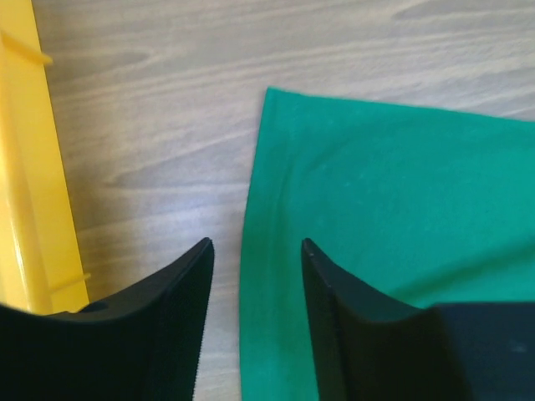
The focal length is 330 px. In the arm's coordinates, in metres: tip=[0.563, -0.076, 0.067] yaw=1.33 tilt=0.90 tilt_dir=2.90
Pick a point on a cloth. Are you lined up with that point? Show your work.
Cloth: pixel (415, 196)
Spot straight below the gripper: (260, 232)
Gap right in the picture ≈ 0.093 m
Gap up in the picture ≈ 0.021 m
Picture right, in the arm's axes = (cos(yaw), sin(yaw)) = (cos(1.33), sin(1.33)) = (0.238, 0.971)
Picture up, in the arm's axes = (-sin(yaw), cos(yaw)) = (-0.971, 0.238)
Move = gap right × picture right + gap up × picture up = 0.093 × (0.238, 0.971) + 0.021 × (-0.971, 0.238) = (0.002, 0.095) m
Target = tip + move = (0.563, -0.076) + (0.002, 0.095) = (0.565, 0.019) m
Length of the move = √(0.002² + 0.095²) = 0.095 m
Lined up (within 0.02 m)? 0.095 ≥ 0.02, so no
